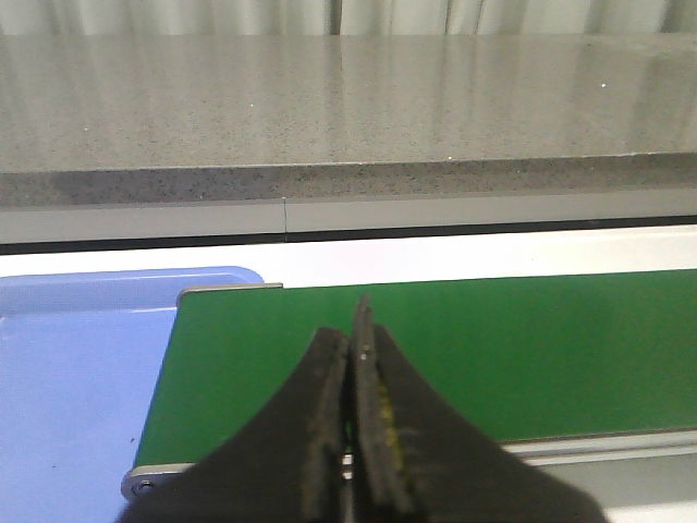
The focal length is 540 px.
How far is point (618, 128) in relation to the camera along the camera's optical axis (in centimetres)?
64.9

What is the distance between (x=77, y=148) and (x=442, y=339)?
17.06 inches

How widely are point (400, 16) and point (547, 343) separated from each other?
0.90 m

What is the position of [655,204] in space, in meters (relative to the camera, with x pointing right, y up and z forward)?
(0.347, 0.040, 0.615)

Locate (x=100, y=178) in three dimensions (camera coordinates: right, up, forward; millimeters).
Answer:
(-243, 60, 530)

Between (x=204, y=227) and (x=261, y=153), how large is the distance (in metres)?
0.10

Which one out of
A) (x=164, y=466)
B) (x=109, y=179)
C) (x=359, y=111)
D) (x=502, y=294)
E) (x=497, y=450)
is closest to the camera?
(x=497, y=450)

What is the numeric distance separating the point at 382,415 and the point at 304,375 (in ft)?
0.06

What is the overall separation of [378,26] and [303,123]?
0.56 meters

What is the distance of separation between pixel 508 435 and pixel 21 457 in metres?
0.31

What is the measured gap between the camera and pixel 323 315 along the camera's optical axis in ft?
1.25

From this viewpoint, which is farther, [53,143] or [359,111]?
[359,111]

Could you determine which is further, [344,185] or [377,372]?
[344,185]

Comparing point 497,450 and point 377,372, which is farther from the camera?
point 377,372

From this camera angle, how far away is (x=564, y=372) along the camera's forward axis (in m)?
0.34

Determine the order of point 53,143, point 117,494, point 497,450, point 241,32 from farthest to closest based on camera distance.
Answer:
point 241,32, point 53,143, point 117,494, point 497,450

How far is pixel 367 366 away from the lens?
93mm

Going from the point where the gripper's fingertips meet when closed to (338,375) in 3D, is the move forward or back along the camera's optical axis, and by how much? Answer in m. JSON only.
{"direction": "back", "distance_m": 0.026}

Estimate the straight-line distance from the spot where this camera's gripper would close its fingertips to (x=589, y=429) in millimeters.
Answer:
242

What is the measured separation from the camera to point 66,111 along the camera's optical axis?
0.66 meters

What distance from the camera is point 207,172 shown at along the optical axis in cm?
53.9

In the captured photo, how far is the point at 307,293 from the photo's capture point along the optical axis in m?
0.40

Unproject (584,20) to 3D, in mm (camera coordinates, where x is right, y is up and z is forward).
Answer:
(492, 459, 1134)

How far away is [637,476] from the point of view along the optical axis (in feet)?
1.19

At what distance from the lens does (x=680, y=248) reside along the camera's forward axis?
0.60m

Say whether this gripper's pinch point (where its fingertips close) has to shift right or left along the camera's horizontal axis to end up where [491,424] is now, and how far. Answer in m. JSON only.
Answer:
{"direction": "right", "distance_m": 0.081}

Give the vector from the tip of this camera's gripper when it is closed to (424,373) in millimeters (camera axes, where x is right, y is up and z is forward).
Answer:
(48, -51, 222)
